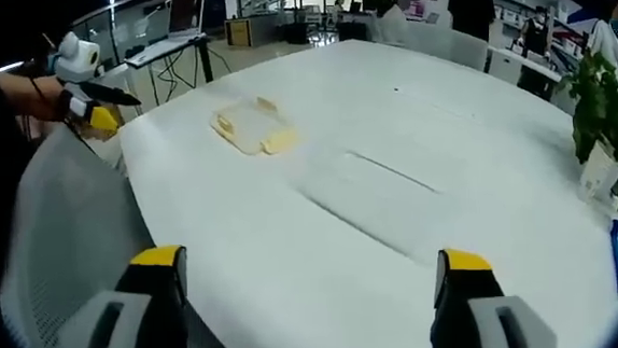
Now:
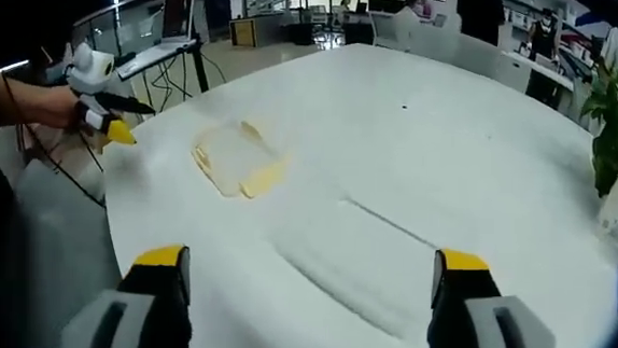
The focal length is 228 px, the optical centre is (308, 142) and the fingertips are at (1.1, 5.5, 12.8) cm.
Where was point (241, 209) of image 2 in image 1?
[262, 163]
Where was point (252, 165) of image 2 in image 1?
[271, 130]
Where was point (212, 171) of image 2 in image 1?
[234, 136]
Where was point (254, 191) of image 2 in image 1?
[274, 148]
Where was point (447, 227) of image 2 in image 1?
[442, 177]
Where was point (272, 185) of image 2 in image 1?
[288, 146]
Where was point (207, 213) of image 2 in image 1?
[231, 168]
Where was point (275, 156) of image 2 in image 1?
[286, 125]
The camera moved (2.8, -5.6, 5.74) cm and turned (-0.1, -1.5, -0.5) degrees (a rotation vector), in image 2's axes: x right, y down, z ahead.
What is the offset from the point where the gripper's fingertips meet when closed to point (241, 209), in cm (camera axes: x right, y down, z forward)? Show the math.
In image 1: (262, 163)
Lens distortion: too large to triangulate
Estimated depth ≈ 27.5 cm
Right of the camera ≈ -8.6 cm
Down from the camera ≈ 8.6 cm
From the fingertips = (right, down, depth) - fingertips = (-8.6, 8.6, 27.5) - (1.1, 5.5, 12.8) = (-9.7, 3.1, 14.7) cm
Between the fingers? no
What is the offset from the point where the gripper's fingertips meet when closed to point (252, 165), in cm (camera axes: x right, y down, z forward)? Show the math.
In image 1: (271, 130)
Lens distortion: small
Without the rotation = (271, 130) rotated by (0.1, 1.5, 0.5) degrees = (277, 129)
Shift in y = 129 - 165 = -36 px
Pixels from centre = 129 - 142 = -13 px
Depth = (focal length · move down - pixels from centre · move ahead) / shift = (228 · (-5.6) - (-13) · 5.74) / (-36) = (-1276.8 - (-74.62)) / (-36) = -1202.18 / (-36) = 33.4 cm
Right of the camera ≈ -8.4 cm
Down from the camera ≈ 3.5 cm
From the fingertips = (right, down, depth) - fingertips = (-8.4, 3.5, 33.4) - (1.1, 5.5, 12.8) = (-9.5, -2.0, 20.6) cm
Between the fingers? no
